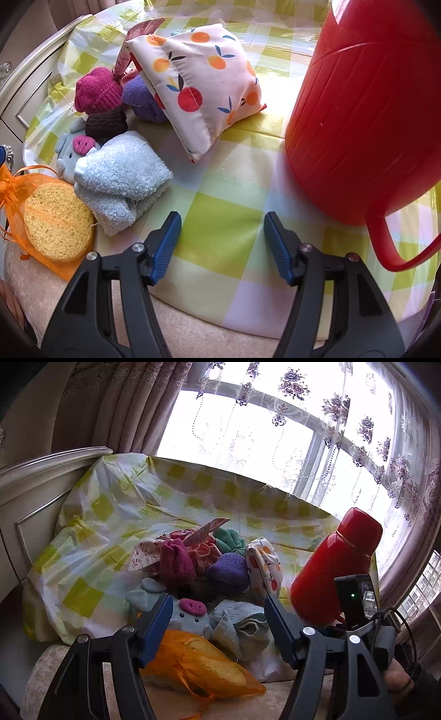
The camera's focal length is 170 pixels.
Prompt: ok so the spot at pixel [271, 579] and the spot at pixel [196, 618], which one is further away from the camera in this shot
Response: the spot at pixel [271, 579]

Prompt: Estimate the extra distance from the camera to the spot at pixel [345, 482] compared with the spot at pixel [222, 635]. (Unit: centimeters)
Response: approximately 42 centimeters

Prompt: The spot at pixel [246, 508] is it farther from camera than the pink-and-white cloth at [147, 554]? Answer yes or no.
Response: yes

